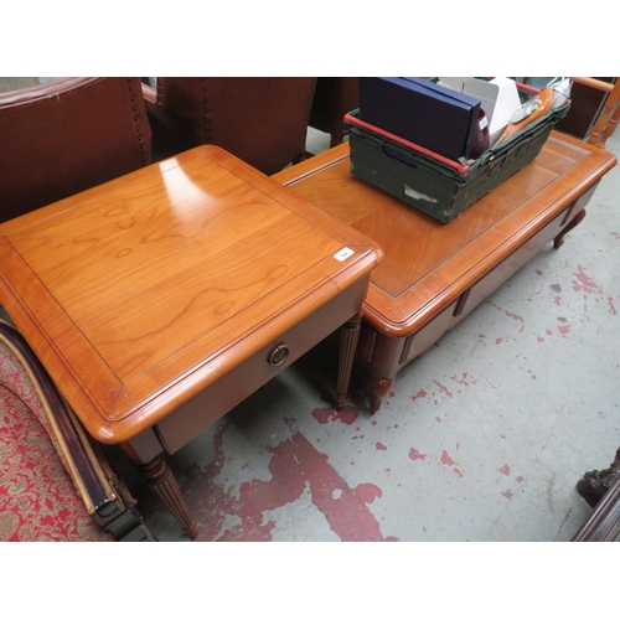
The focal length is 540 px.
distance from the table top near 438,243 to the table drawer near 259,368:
2.1 feet
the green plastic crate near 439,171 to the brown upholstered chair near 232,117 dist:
2.1 feet
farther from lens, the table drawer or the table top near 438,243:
The table top
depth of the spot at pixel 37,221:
3.5 feet
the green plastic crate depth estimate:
4.3 feet
